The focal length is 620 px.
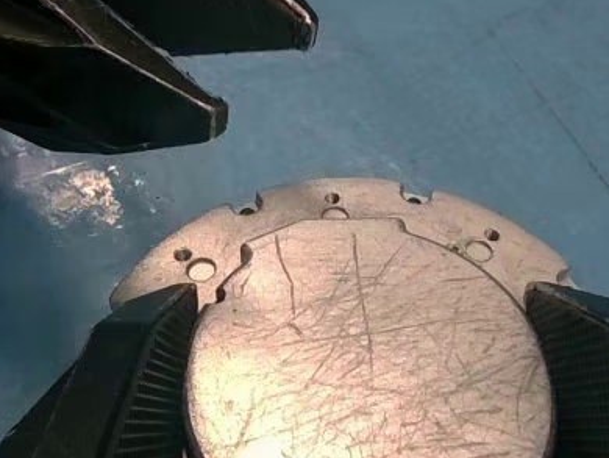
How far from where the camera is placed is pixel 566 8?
25.6 centimetres

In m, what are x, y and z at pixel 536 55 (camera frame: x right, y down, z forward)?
(0.089, -0.066, 0.235)

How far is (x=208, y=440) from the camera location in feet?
0.273

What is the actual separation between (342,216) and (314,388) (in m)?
0.039

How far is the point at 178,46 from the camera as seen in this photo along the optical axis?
12.6cm

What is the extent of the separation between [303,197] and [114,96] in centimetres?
4.5

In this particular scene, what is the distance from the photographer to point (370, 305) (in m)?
0.099

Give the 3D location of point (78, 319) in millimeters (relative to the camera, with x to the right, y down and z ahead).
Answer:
(-54, 22, 145)

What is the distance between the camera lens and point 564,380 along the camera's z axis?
0.292ft

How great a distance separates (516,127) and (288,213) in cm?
12.2

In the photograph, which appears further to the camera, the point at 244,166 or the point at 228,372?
the point at 244,166

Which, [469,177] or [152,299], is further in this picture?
[469,177]

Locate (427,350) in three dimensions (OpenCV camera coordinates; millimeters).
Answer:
(19, 19, 94)

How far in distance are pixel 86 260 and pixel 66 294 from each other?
11 millimetres

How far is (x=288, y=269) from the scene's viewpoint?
0.104 meters

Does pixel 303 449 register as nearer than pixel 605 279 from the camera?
Yes

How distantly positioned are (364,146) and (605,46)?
12.5 cm

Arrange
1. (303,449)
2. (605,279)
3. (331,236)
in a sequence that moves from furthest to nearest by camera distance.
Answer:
(605,279), (331,236), (303,449)

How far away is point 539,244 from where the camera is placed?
0.370 feet

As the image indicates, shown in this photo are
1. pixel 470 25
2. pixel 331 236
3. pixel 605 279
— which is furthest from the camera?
pixel 470 25

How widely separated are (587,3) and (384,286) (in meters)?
0.217

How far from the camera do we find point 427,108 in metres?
0.207

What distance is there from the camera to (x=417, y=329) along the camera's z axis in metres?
0.096
